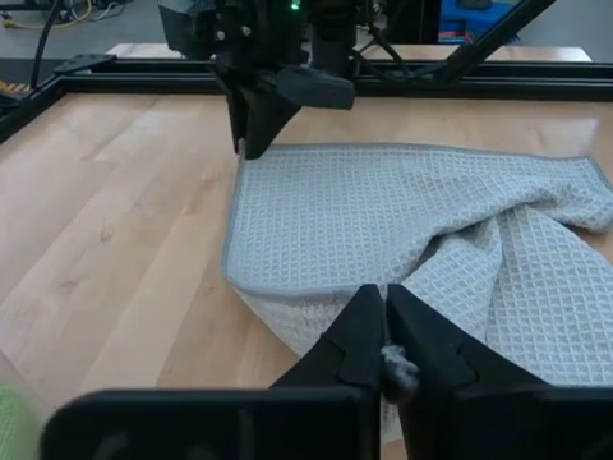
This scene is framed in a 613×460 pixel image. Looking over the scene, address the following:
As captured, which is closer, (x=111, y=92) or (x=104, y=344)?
(x=104, y=344)

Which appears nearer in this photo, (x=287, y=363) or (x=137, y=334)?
(x=287, y=363)

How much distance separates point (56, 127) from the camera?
0.517 meters

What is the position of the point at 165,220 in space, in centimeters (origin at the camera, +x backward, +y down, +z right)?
(-37.3, -0.8, -12.1)

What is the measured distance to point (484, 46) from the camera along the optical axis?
445mm

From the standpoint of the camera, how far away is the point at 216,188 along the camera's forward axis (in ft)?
1.310

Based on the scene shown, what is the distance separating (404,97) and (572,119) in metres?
0.193

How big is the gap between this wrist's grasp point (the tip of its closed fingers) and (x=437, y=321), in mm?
29

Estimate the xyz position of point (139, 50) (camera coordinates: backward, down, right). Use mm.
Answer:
(-679, -283, -261)

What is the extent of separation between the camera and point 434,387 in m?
0.063

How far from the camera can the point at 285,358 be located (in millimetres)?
262

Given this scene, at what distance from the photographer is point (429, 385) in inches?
2.60

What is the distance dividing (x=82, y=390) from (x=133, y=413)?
268 mm

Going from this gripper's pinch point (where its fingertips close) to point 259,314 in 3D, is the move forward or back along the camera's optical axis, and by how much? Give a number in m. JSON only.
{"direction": "forward", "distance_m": 0.165}

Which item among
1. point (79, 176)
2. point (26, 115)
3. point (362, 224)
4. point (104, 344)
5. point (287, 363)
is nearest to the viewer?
point (287, 363)

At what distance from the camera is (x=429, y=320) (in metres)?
0.080

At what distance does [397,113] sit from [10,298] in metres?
0.403

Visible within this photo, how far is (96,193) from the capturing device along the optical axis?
1.351 ft

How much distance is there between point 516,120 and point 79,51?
11.657ft

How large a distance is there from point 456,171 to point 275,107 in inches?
6.65

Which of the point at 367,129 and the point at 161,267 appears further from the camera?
the point at 367,129

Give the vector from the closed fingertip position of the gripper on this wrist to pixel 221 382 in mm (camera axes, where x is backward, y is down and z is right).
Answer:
(-147, 72, -71)

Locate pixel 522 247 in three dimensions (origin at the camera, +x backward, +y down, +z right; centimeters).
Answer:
(-28.2, 1.2, 15.5)

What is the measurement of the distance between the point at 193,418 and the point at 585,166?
42.3 centimetres

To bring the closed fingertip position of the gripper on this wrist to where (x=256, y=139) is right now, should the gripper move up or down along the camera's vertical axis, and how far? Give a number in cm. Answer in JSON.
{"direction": "up", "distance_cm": 9.8}

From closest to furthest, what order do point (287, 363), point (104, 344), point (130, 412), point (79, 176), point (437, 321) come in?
1. point (130, 412)
2. point (437, 321)
3. point (287, 363)
4. point (104, 344)
5. point (79, 176)

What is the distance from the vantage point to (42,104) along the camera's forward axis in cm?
55.1
